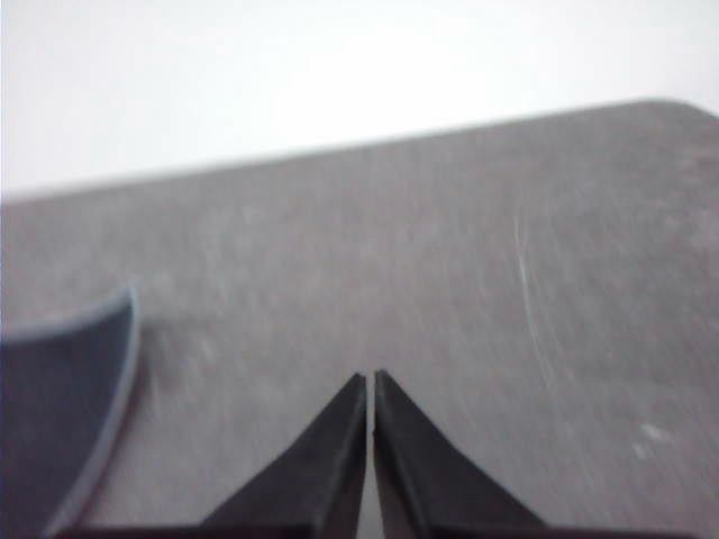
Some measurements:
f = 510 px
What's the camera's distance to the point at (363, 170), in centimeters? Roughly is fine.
62 cm.
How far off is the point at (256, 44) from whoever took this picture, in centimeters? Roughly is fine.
65 cm.
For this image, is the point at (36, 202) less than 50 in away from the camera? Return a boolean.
True
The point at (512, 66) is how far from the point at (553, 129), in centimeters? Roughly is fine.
10 cm.
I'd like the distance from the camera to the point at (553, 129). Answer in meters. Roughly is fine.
0.64 m.
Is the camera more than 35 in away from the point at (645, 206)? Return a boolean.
False
